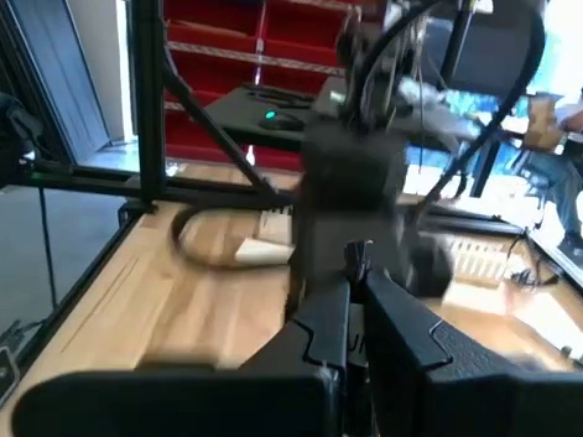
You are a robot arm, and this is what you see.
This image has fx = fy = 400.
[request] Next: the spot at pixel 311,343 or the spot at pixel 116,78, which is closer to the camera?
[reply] The nearer to the camera, of the spot at pixel 311,343 and the spot at pixel 116,78, is the spot at pixel 311,343.
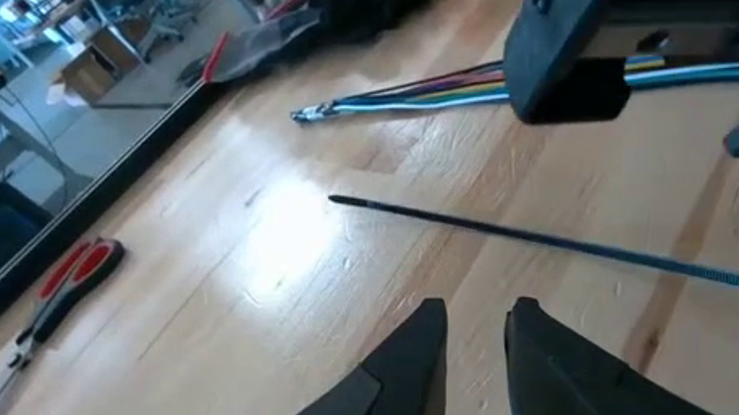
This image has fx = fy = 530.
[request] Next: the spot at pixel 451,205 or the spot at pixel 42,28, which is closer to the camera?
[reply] The nearer to the camera, of the spot at pixel 451,205 and the spot at pixel 42,28, is the spot at pixel 451,205.
